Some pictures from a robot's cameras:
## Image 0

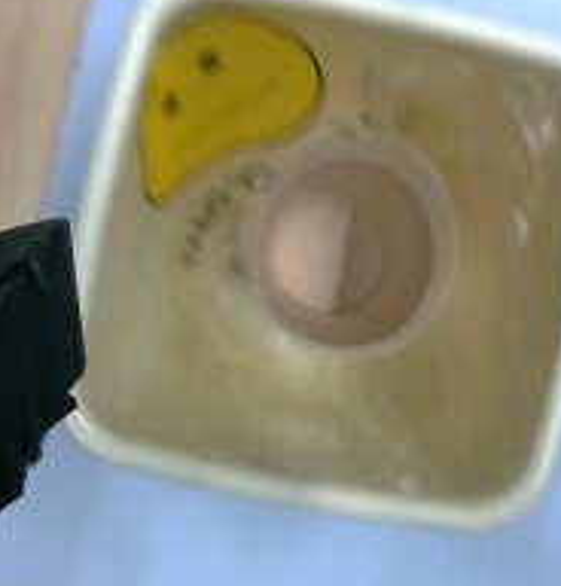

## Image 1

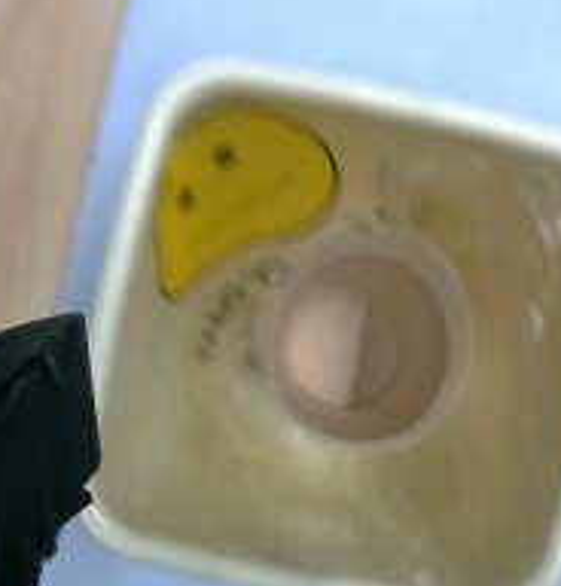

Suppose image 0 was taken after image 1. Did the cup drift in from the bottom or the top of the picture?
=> the bottom
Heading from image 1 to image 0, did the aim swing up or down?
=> down
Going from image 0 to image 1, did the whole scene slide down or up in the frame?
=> down
